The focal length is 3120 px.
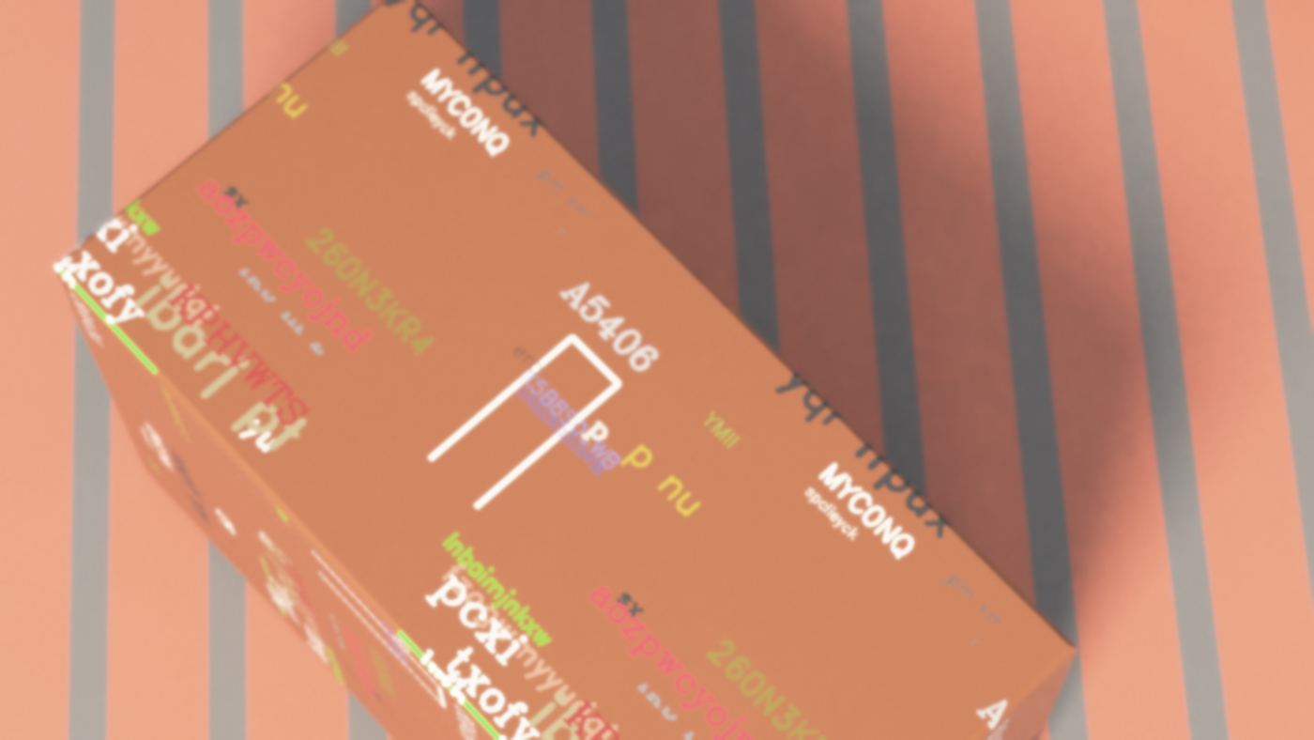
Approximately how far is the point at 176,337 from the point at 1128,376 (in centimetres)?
14.8

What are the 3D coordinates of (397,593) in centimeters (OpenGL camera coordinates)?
(-3.0, -2.6, -36.3)

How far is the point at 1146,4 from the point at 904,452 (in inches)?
3.24

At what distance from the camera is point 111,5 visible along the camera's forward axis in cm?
47.6

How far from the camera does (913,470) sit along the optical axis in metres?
0.448

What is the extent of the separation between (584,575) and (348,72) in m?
0.072

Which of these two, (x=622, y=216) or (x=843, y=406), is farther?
(x=843, y=406)

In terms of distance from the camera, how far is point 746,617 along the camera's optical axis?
36.2 centimetres

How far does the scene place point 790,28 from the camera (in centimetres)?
47.4

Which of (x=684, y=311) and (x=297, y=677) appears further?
(x=297, y=677)

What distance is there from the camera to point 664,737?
1.170 feet

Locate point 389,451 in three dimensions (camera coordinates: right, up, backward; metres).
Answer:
(-0.032, -0.010, -0.369)

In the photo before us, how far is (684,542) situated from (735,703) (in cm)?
2.0

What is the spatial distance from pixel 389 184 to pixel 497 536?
0.156 ft

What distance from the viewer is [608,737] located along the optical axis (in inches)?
14.04

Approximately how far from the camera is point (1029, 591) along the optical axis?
441 mm

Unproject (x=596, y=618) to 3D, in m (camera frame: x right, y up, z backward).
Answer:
(-0.007, -0.029, -0.362)

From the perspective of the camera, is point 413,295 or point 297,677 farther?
point 297,677

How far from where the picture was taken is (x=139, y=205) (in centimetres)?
38.1

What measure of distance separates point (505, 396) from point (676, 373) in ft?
0.067

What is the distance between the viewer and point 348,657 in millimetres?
411
